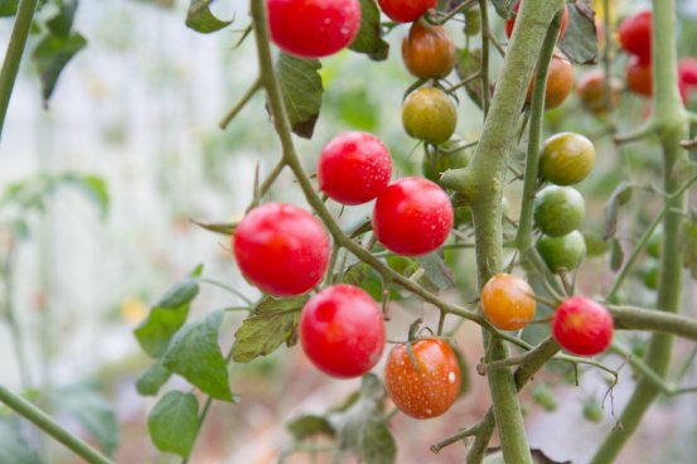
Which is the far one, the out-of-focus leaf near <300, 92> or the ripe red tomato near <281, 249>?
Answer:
It would be the out-of-focus leaf.
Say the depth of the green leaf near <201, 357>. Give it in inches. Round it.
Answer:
About 18 inches.
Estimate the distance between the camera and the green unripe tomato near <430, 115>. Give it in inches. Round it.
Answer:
Around 16 inches.
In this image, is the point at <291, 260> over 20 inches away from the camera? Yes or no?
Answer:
no
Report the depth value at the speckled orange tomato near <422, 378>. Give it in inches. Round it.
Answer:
The depth is 15 inches.
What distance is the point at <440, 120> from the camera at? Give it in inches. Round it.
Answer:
Depth: 16 inches.
